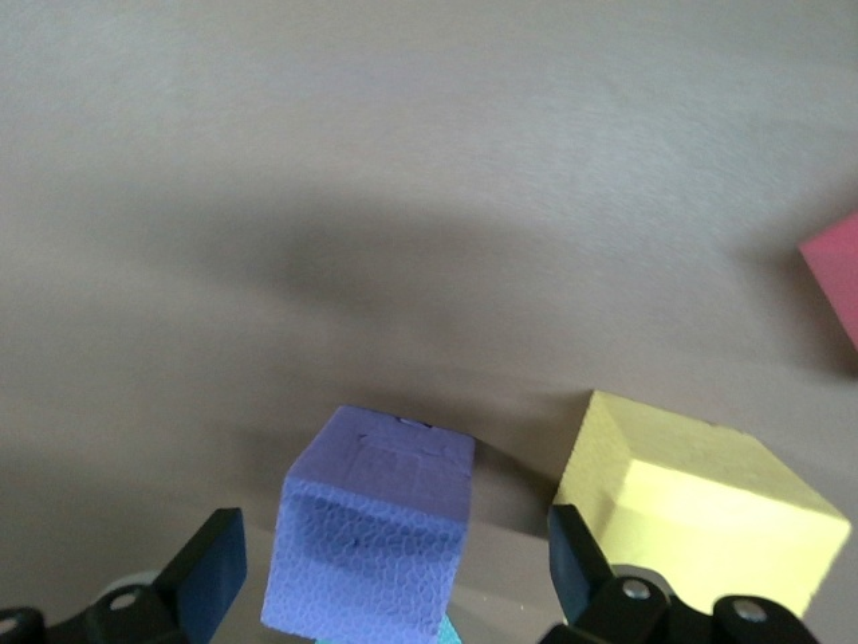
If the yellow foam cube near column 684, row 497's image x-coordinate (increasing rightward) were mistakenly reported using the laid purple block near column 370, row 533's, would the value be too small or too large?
too small
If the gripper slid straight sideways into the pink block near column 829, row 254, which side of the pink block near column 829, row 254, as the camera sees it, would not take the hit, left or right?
right
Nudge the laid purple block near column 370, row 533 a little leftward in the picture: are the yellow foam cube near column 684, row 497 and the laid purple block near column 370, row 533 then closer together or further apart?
further apart
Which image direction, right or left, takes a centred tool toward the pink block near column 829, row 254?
right
